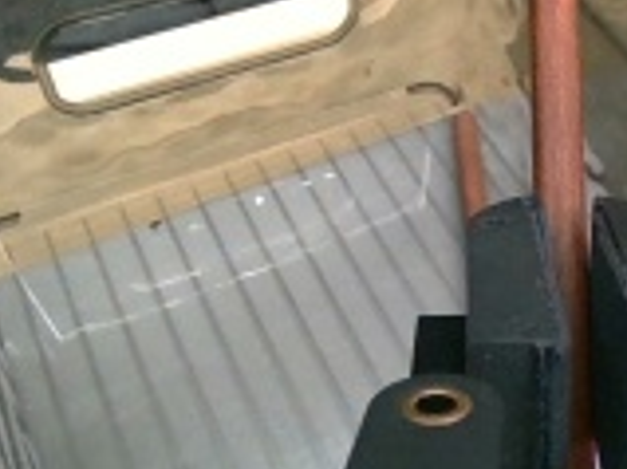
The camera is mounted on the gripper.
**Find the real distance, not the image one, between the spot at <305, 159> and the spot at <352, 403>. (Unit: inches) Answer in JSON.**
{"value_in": 3.2}

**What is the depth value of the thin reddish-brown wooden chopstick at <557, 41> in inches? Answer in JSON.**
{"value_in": 4.2}

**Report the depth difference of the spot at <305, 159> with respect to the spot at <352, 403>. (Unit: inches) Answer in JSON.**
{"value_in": 1.8}

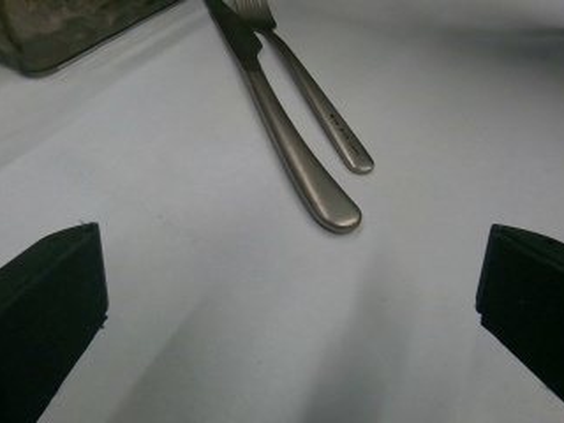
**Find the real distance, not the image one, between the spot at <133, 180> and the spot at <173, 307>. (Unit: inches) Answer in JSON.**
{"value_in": 2.4}

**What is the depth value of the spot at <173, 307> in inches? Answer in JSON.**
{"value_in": 5.0}

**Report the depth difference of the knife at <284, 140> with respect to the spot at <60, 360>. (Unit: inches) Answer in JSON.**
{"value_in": 4.6}

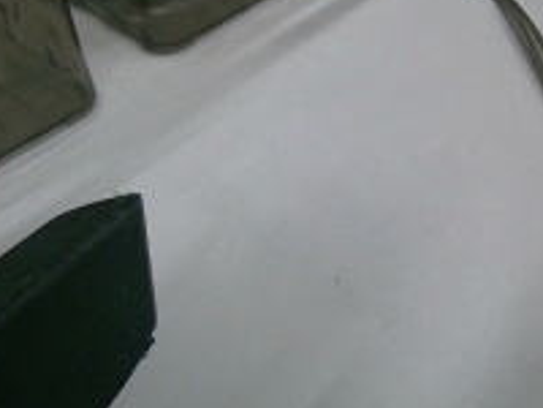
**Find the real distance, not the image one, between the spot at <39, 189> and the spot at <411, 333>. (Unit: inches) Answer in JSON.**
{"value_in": 4.4}

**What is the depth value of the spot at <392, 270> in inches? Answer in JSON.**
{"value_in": 6.3}

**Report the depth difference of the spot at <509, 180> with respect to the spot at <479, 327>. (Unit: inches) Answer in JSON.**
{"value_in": 1.2}

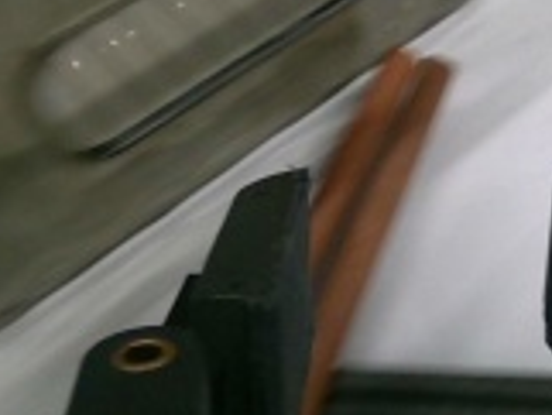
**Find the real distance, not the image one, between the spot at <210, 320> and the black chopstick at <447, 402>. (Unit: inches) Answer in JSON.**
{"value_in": 3.1}

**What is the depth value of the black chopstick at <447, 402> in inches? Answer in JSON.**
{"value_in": 5.5}

